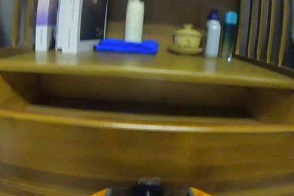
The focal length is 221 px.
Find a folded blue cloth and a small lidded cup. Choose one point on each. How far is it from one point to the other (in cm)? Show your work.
Folded blue cloth: at (126, 47), depth ~ 48.3 cm
Small lidded cup: at (187, 39), depth ~ 50.5 cm
Gap in the image plane ~ 14.5 cm
Depth gap = 50.5 - 48.3 = 2.2 cm
Distance = sqrt(gap in the image plane**2 + depth gap**2) = sqrt(14.5**2 + 2.2**2) = 14.7 cm
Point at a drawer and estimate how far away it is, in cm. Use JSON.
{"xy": [142, 154], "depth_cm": 15.4}
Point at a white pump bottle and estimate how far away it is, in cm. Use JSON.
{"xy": [135, 13], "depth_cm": 50.1}
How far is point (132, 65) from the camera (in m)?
0.335
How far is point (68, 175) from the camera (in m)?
0.162
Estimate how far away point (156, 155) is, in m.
0.155
